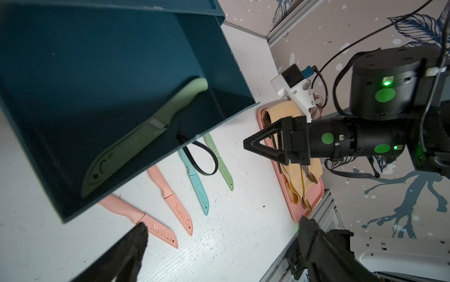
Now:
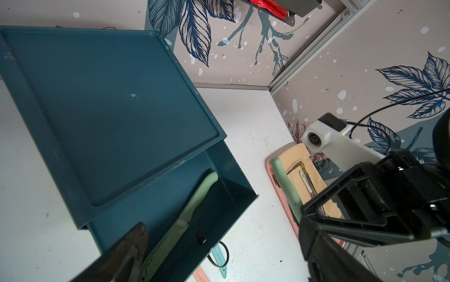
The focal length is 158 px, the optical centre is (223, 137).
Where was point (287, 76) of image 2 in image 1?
[288, 25]
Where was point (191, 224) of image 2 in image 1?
[170, 128]
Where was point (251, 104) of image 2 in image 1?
[246, 49]
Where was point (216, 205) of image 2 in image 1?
[203, 118]
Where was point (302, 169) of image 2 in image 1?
hidden
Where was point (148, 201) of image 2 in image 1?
[107, 85]
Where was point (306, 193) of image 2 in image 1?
hidden
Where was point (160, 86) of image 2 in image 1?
out of view
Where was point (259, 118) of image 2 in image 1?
[254, 66]
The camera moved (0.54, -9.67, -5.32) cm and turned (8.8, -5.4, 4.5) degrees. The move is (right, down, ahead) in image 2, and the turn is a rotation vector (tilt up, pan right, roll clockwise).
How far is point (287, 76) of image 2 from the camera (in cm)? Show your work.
In image 1: (288, 25)
Lens distortion: small, but non-square pixels can throw off triangulation
Depth ≈ 81.1 cm
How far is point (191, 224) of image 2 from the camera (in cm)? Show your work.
In image 1: (170, 128)
Lens distortion: small, but non-square pixels can throw off triangulation
Depth ≈ 23.3 cm
